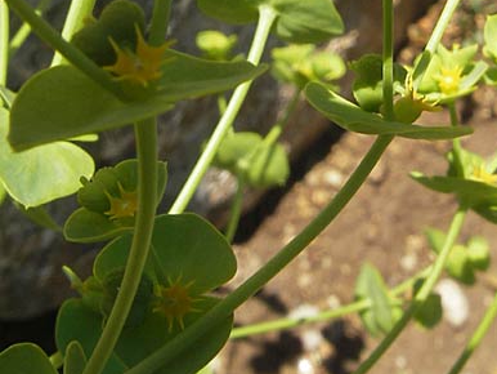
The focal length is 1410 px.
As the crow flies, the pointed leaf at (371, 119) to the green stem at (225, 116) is 1.9 cm.
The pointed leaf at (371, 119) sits 9.9 cm from the camera.
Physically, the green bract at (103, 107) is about 1.5 cm in length.
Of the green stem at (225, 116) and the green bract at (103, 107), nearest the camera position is the green bract.
